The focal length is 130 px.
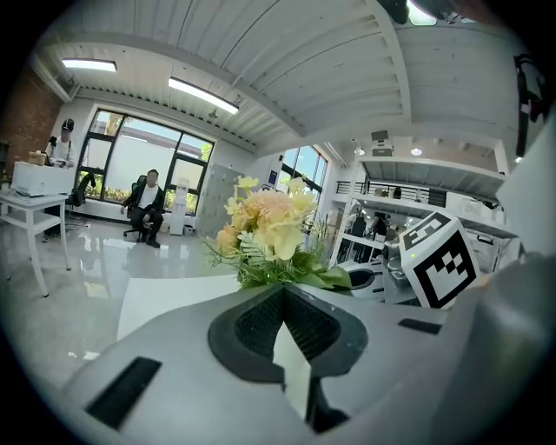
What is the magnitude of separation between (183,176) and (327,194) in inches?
250.55

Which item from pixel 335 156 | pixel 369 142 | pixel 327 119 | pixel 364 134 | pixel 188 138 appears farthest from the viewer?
pixel 335 156

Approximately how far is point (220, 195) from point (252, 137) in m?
1.777

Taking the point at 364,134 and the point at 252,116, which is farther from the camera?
the point at 252,116

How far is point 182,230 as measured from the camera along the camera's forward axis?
2649 mm

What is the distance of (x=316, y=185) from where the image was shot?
626.2cm

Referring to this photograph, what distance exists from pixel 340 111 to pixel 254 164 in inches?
111.69

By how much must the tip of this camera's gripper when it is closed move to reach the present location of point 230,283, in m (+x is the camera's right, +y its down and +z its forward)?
(-0.197, 0.191, 0.349)

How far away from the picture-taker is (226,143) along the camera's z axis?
3160 mm

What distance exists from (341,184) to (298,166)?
3.396 m

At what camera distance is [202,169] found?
124.66 inches

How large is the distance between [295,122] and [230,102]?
124.7 centimetres

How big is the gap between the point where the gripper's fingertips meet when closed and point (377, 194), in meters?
1.530

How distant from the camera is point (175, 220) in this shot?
245.3cm

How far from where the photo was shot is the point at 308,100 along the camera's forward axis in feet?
5.133

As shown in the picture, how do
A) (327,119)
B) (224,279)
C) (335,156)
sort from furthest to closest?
(335,156), (327,119), (224,279)

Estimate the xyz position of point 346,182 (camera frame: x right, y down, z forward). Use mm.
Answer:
(3822, -2161, 6927)

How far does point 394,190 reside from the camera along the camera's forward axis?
3.983 ft

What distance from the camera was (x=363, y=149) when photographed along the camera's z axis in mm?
5076

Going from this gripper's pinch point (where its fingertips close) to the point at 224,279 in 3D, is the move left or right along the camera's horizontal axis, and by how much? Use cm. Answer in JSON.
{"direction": "left", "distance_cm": 22.9}

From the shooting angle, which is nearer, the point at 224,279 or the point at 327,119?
the point at 224,279

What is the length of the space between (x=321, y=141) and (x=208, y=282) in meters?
2.766

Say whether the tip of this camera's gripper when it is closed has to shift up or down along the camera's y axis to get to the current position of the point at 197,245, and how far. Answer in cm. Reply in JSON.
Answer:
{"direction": "down", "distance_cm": 46.2}

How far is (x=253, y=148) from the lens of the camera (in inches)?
141.64

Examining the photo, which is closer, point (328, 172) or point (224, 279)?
point (224, 279)

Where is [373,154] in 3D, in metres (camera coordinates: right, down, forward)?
(1.118, -0.794, 1.277)

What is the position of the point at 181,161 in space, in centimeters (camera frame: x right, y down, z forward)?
(-254.7, -153.2, 274.7)
